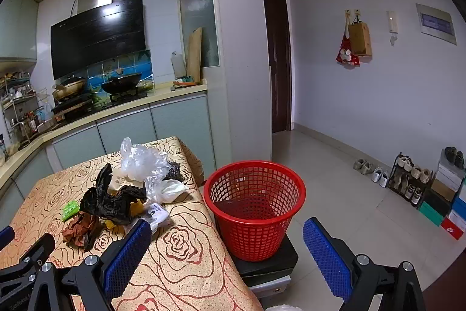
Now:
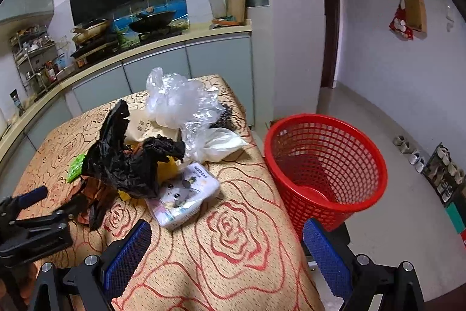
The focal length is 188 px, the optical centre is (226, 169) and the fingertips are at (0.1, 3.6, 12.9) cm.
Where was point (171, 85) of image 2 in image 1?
[136, 152]
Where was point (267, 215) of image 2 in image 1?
[201, 232]
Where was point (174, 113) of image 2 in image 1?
[140, 171]
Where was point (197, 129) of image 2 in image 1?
[154, 181]
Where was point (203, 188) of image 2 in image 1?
[159, 217]
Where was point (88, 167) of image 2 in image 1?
[85, 206]
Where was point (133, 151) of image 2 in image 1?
[115, 194]
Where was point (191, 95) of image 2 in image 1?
[150, 158]
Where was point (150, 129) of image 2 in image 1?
[124, 182]
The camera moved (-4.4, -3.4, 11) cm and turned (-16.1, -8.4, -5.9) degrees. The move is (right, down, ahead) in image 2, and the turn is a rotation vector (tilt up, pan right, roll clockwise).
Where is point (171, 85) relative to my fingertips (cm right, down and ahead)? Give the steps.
Match in image 1: (136, 152)
Lens distortion: too large to triangulate
Depth ≈ 19.0 cm
Right of the camera ≈ -6.2 cm
Down from the camera ≈ -9.5 cm
Offset = (right, down, depth) − fingertips = (-6.2, -9.5, 19.0) − (0.1, 3.6, 12.9) = (-6.3, -13.1, 6.1) cm
Would closing now pinch that exact spot? no
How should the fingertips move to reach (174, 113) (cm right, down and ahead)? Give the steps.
Match in image 1: (140, 171)
Lens distortion: small
Without the rotation = (140, 171) rotated by (16.1, 8.4, 5.9) degrees = (172, 111)
Disparity in x = 172 − 174 = -2 px, too small to triangulate
Depth ≈ 20.8 cm
Right of the camera ≈ -6.1 cm
Down from the camera ≈ -6.5 cm
Offset = (right, down, depth) − fingertips = (-6.1, -6.5, 20.8) − (0.1, 3.6, 12.9) = (-6.2, -10.1, 7.9) cm
Would closing now pinch that exact spot? no
